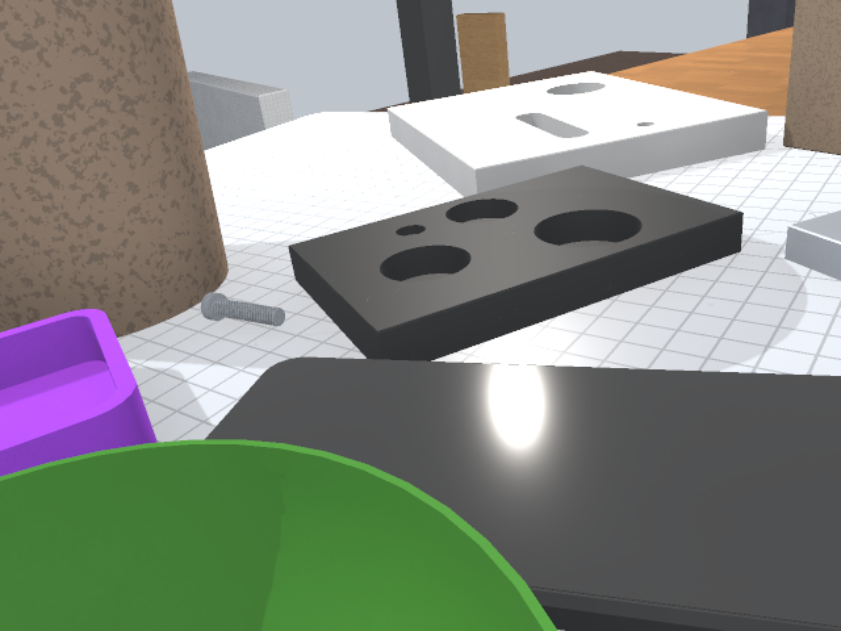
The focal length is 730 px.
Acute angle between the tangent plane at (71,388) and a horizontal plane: 0°
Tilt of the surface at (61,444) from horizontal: 90°
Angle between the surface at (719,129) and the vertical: 0°
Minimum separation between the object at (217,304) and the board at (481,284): 1.3 cm
